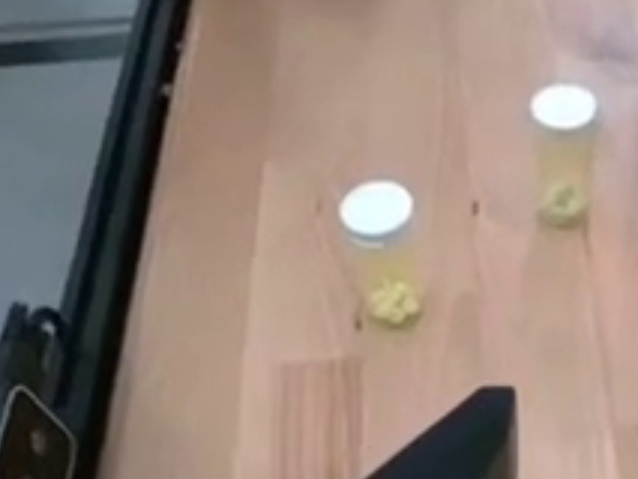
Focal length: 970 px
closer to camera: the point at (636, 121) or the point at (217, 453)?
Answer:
The point at (217, 453)
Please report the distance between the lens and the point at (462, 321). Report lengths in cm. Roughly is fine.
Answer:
40 cm
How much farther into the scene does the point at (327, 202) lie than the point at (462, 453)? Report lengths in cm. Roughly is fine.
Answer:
37 cm
